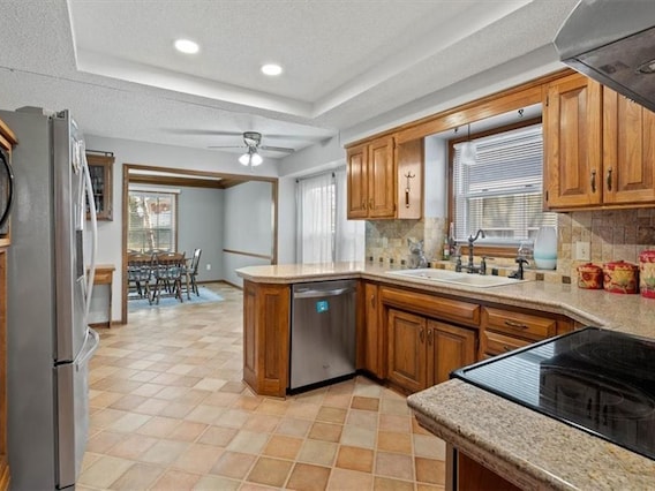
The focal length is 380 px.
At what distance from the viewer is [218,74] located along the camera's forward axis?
291cm

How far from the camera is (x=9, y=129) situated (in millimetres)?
1554

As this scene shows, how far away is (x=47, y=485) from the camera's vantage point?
66.1 inches

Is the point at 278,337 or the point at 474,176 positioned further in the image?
the point at 474,176

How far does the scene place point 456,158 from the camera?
3.46 meters

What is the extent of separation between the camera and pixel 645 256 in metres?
1.91

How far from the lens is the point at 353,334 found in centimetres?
307

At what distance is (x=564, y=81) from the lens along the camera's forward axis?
7.15ft

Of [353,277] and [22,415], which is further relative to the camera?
[353,277]

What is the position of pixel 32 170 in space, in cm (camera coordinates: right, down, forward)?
(-130, -33, 165)

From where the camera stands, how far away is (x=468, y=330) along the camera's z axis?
2290mm

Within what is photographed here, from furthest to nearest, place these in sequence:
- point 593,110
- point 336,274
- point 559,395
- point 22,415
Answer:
1. point 336,274
2. point 593,110
3. point 22,415
4. point 559,395

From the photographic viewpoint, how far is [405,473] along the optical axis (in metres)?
1.90

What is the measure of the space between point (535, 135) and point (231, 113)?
2713 millimetres

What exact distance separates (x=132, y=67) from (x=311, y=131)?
2.16 m

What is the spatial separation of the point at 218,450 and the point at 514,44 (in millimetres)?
2851

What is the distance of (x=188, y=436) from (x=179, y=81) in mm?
2503

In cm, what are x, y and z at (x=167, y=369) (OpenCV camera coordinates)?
(-142, 110, 334)

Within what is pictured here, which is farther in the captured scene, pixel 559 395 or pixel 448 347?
pixel 448 347

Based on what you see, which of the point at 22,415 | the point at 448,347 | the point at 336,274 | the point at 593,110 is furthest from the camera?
the point at 336,274

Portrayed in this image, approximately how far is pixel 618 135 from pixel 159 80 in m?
2.95

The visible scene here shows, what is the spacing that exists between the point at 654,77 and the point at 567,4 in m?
1.14

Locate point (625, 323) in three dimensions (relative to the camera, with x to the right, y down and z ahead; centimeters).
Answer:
(110, 29, 141)
